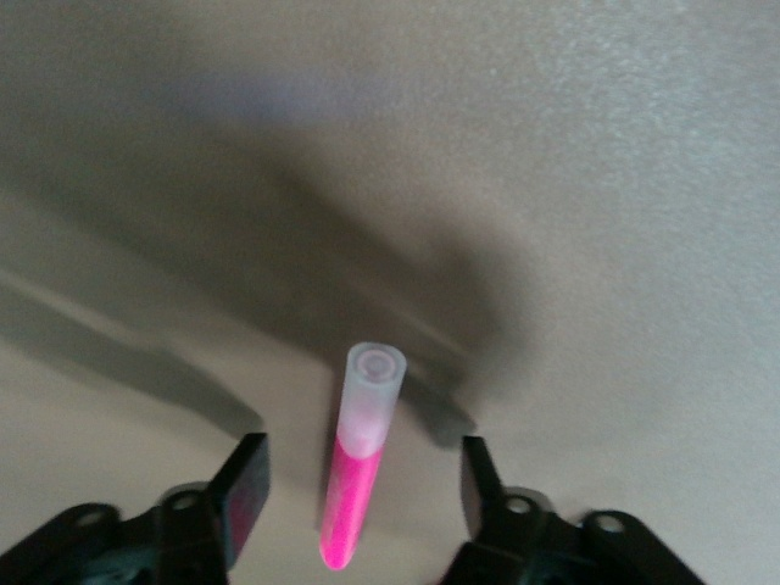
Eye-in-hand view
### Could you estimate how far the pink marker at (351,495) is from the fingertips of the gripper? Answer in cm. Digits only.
0.8

